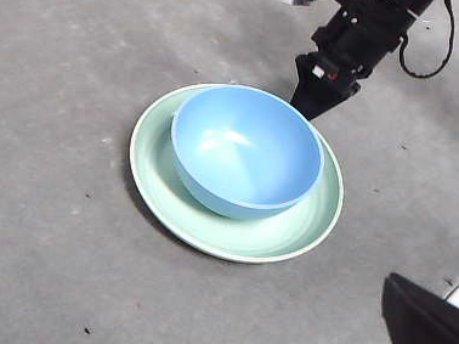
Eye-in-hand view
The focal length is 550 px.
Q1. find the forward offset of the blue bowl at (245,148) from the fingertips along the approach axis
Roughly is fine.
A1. 40cm

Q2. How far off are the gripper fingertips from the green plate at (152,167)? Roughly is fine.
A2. 38cm

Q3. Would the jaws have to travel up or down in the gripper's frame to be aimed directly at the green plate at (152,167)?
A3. down

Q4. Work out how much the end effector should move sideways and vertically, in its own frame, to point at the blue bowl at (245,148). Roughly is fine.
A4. right 6cm, down 11cm

